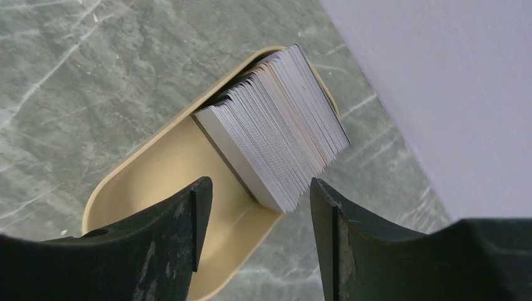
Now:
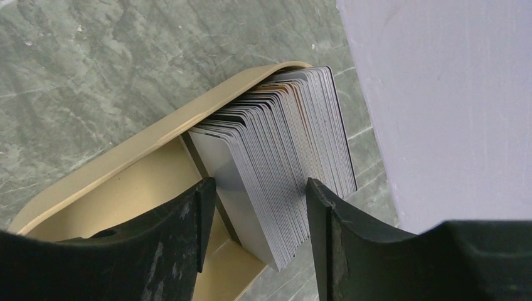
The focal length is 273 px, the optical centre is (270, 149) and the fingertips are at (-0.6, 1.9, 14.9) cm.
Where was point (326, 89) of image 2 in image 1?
[298, 62]
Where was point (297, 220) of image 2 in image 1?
[293, 171]
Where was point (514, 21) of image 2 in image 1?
out of view
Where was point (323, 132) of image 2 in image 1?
[304, 96]
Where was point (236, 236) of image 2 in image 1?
[253, 195]
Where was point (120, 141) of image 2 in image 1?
[155, 131]
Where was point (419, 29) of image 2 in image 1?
out of view
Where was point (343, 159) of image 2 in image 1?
[329, 117]
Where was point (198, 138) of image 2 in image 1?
[200, 115]
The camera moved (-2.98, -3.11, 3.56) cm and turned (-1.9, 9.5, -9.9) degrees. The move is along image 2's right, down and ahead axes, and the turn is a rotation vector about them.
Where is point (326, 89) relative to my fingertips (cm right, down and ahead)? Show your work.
Match in image 1: (298, 62)
Lens distortion: small
With the camera's turn undone = (298, 62) rotated by (1.9, -9.5, 9.9) degrees = (268, 55)
Parallax in x = 268 - 326 = -58 px
Pixels from centre = 268 - 270 = -2 px
Depth = (focal length × move right - pixels from centre × move ahead) / parallax = (273 × (-2.98) - (-2) × 3.56) / (-58) = (-813.54 - (-7.12)) / (-58) = -806.42 / (-58) = 13.9 cm
Right of the camera = (x - centre x) × depth / focal length = (326 - 270) × 13.9 / 273 = 2.9 cm
Down from the camera = (y - centre y) × depth / focal length = (89 - 149) × 13.9 / 273 = -3.1 cm
From the fingertips = (right, down, depth) - fingertips = (2.9, -3.1, 13.9) - (-0.6, 1.9, 14.9) = (3.5, -5.0, -1.0) cm
Would the fingertips close on that exact spot? no
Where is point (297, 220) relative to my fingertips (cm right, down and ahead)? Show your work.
Match in image 1: (293, 171)
Lens distortion: small
With the camera's turn undone = (293, 171) rotated by (1.9, -9.5, 9.9) degrees = (245, 162)
Parallax in y = 162 - 220 = -58 px
Pixels from centre = 162 - 149 = 13 px
Depth = (focal length × move down - pixels from centre × move ahead) / parallax = (273 × (-3.11) - 13 × 3.56) / (-58) = (-849.03 - 46.28) / (-58) = -895.31 / (-58) = 15.4 cm
Right of the camera = (x - centre x) × depth / focal length = (297 - 270) × 15.4 / 273 = 1.5 cm
Down from the camera = (y - centre y) × depth / focal length = (220 - 149) × 15.4 / 273 = 4.0 cm
From the fingertips = (right, down, depth) - fingertips = (1.5, 4.0, 15.4) - (-0.6, 1.9, 14.9) = (2.1, 2.1, 0.5) cm
Would the fingertips close on that exact spot? maybe
